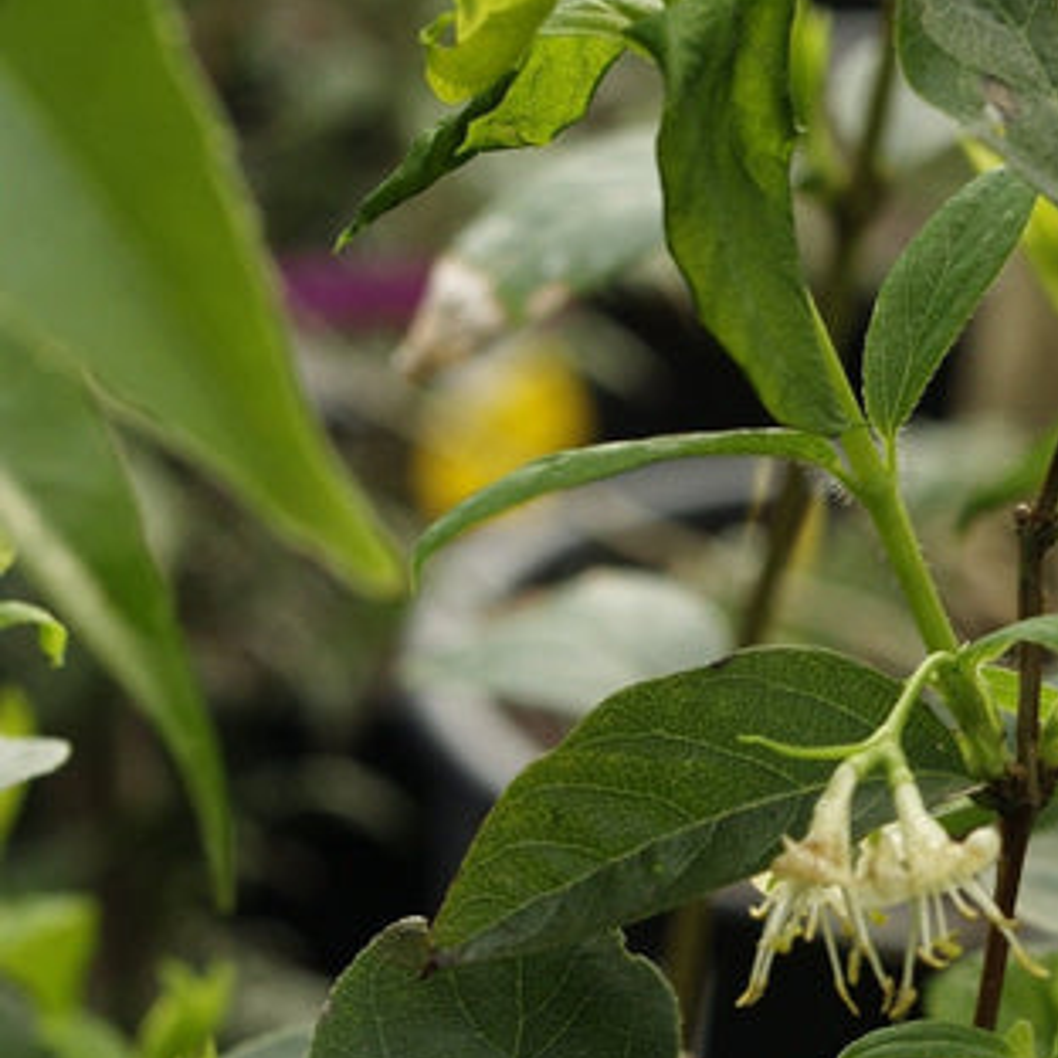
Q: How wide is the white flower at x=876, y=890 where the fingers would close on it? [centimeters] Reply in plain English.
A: The real-world width of the white flower at x=876, y=890 is close to 2.4 centimeters.
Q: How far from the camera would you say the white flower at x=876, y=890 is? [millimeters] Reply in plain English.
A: From the viewpoint of this photo, the white flower at x=876, y=890 is 374 millimeters away.
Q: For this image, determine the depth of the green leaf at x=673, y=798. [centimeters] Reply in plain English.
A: Along the camera's viewing axis, the green leaf at x=673, y=798 is 38.6 centimeters out.
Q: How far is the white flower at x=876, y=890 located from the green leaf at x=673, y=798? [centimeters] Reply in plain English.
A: Between the white flower at x=876, y=890 and the green leaf at x=673, y=798, the distance is 2.6 centimeters.
